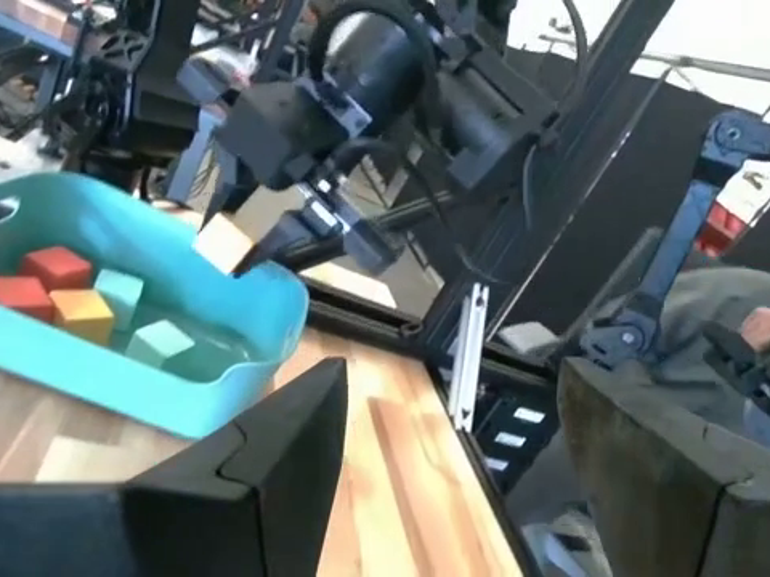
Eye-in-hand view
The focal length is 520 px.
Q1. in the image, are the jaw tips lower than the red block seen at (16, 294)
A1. yes

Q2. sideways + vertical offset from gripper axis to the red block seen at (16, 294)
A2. left: 25.3 cm, down: 5.3 cm

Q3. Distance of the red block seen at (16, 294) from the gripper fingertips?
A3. approximately 32.7 cm

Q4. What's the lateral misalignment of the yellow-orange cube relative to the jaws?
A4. left: 21.9 cm

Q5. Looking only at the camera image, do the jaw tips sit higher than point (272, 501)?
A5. yes

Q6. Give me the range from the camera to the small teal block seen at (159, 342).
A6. approximately 34.4 cm

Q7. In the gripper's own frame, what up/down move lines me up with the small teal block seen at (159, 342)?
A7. down: 9.3 cm

